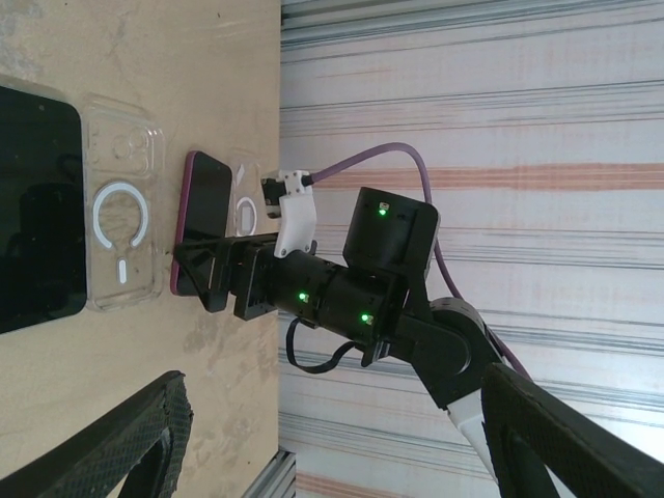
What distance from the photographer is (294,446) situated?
2.312 ft

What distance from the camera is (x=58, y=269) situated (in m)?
0.273

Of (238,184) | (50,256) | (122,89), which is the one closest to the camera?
(50,256)

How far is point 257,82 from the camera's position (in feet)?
1.742

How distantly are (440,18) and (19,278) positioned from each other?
23.38 inches

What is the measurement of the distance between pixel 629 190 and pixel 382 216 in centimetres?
42.1

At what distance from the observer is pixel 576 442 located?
6.2cm

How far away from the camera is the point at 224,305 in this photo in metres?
0.354

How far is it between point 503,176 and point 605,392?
0.331 meters

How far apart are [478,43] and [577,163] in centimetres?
21.6

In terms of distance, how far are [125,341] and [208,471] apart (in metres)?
0.219

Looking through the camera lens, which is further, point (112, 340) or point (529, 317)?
point (529, 317)

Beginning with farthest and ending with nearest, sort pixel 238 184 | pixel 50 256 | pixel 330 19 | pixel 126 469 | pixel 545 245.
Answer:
pixel 330 19, pixel 545 245, pixel 238 184, pixel 50 256, pixel 126 469

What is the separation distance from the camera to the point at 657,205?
0.519 meters

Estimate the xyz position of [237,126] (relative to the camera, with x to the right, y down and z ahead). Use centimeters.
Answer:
(-11.0, -14.6, 48.9)

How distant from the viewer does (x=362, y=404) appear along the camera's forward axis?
663 mm

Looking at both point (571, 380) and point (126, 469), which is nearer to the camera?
point (126, 469)

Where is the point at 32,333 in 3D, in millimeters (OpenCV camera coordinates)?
(-195, 57, 264)

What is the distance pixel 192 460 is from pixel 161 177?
0.302 metres

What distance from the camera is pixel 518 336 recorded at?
1.914 feet

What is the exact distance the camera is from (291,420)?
70.2 cm

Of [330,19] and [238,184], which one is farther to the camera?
[330,19]

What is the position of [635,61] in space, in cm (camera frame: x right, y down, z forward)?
(39.3, -23.6, 51.2)
